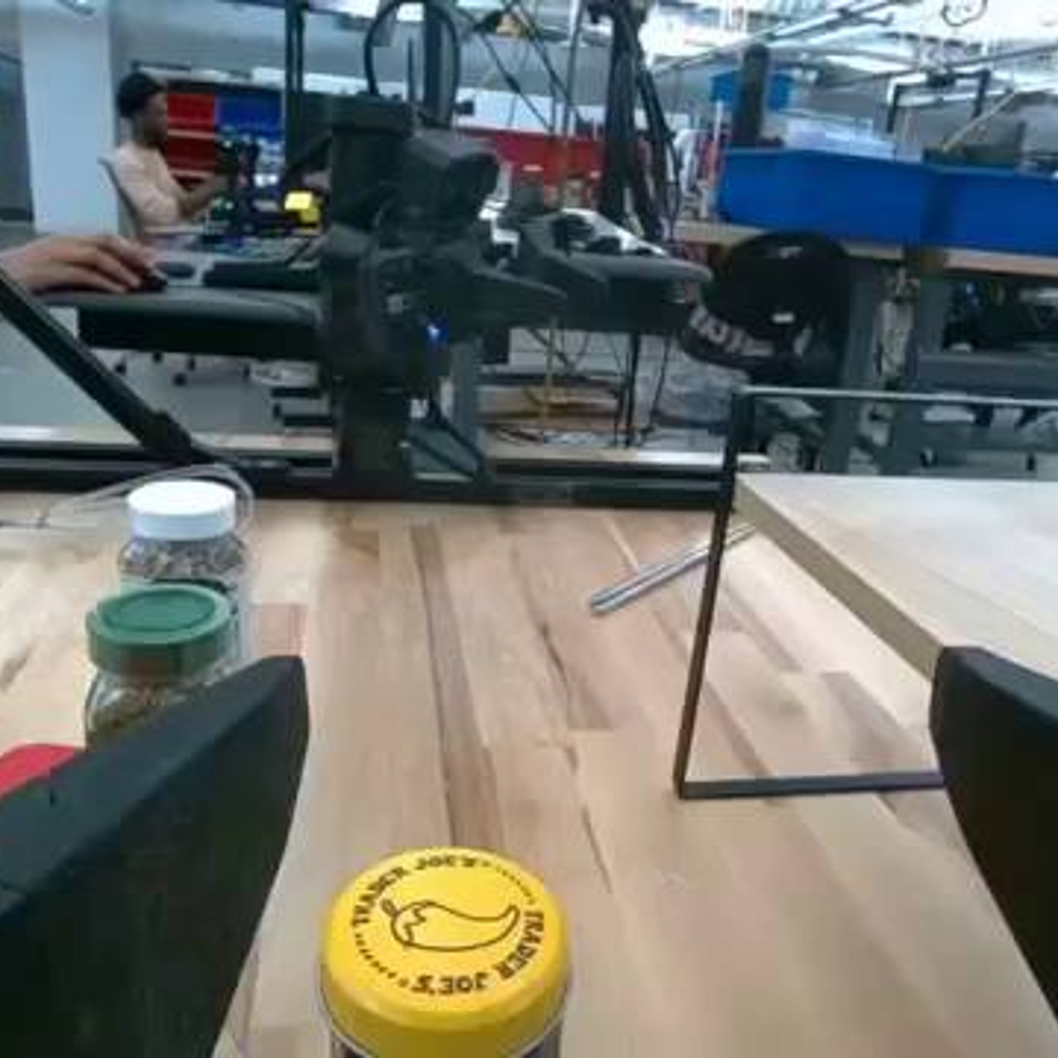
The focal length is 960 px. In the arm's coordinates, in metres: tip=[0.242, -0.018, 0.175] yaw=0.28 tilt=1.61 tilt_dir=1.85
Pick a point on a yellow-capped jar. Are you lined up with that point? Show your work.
Yellow-capped jar: pixel (448, 956)
Going straight down, the gripper lands: below the picture
Error right in the picture ≈ -0.019 m
Error up in the picture ≈ 0.048 m
Picture right, in the arm's axes = (cos(yaw), sin(yaw)) = (cos(0.28), sin(0.28)) = (0.961, 0.276)
Picture up, in the arm's axes = (-sin(yaw), cos(yaw)) = (-0.276, 0.961)
Move = error right × picture right + error up × picture up = -0.019 × (0.961, 0.276) + 0.048 × (-0.276, 0.961) = (-0.032, 0.041) m
Goal = tip + move = (0.242, -0.018) + (-0.032, 0.041) = (0.210, 0.023) m
Distance to move = √((-0.032)² + 0.041²) = 0.052 m
Lined up (within 0.02 m)? 0.052 ≥ 0.02, so no
